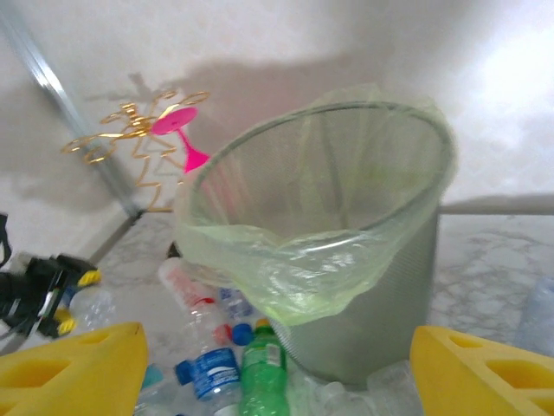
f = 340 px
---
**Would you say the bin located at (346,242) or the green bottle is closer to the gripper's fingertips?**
The bin

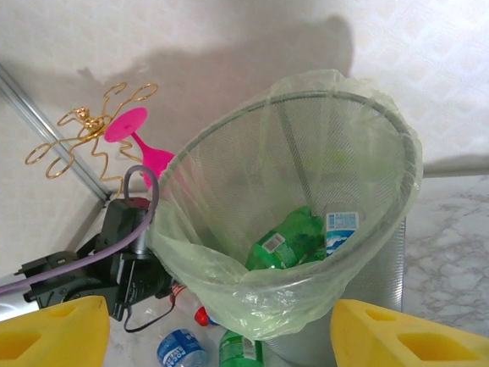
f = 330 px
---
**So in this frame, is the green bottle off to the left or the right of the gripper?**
Right

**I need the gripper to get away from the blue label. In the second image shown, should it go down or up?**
Up

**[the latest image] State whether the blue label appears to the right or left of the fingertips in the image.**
Left

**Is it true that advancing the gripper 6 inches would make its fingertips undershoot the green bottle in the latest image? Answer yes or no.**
Yes

